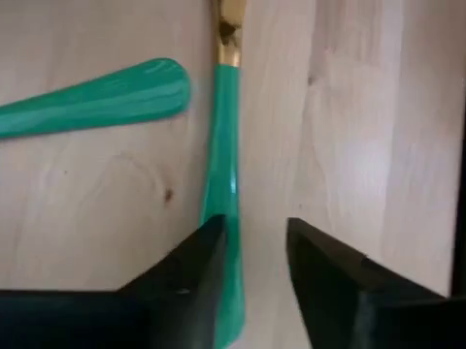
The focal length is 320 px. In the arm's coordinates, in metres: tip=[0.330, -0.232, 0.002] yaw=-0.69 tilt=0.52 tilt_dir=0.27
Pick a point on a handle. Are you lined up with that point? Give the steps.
Handle: pixel (223, 194)
Spot straight below the gripper: (245, 232)
Offset right in the image ≈ -0.009 m
Offset up in the image ≈ 0.013 m
Image right, in the arm's axes = (cos(yaw), sin(yaw)) = (cos(-0.69), sin(-0.69)) = (0.771, -0.637)
Image up, in the arm's axes = (-sin(yaw), cos(yaw)) = (0.637, 0.771)
Move = offset right * image right + offset up * image up = -0.009 * (0.771, -0.637) + 0.013 * (0.637, 0.771) = (0.001, 0.016) m
Target = tip + move = (0.330, -0.232) + (0.001, 0.016) = (0.331, -0.216) m
Length of the move = sqrt(0.001^2 + 0.016^2) = 0.016 m
Lined up (within 0.02 m)? 0.016 < 0.02, so yes
